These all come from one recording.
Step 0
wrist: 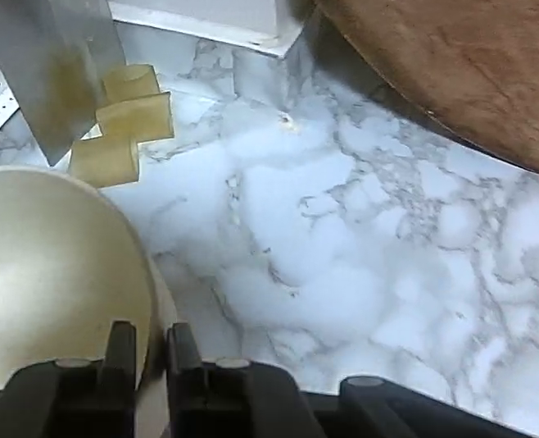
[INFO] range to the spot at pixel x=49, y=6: 13 inches.
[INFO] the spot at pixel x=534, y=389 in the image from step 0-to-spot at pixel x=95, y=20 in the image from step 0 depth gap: 3 inches.
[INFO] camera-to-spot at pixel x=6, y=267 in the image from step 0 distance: 7 inches.
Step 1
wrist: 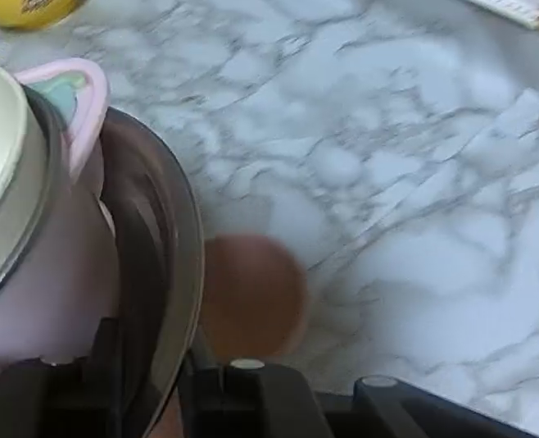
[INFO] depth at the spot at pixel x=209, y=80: 17 inches.
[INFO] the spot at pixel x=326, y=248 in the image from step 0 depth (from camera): 14 inches.
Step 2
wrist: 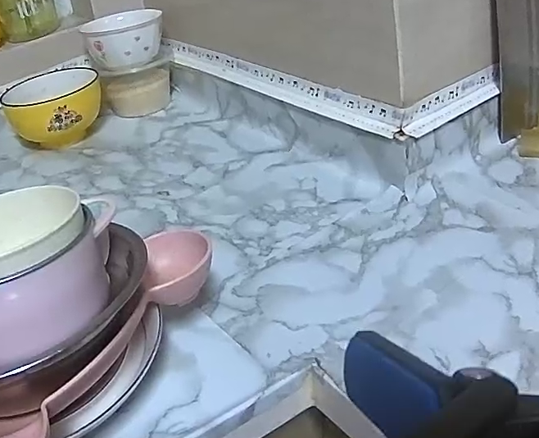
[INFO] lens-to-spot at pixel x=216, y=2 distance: 27 inches.
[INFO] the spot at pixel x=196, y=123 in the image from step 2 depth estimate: 29 inches.
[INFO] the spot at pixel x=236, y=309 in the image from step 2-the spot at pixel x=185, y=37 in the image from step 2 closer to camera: The spot at pixel x=236, y=309 in the image from step 2.
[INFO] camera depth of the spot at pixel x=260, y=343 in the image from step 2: 16 inches.
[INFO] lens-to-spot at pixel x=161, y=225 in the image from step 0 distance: 14 inches.
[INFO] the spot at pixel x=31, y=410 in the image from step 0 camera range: 3 inches.
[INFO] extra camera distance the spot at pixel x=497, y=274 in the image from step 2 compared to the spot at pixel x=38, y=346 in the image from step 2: 5 inches.
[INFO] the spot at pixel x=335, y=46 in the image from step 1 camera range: 17 inches.
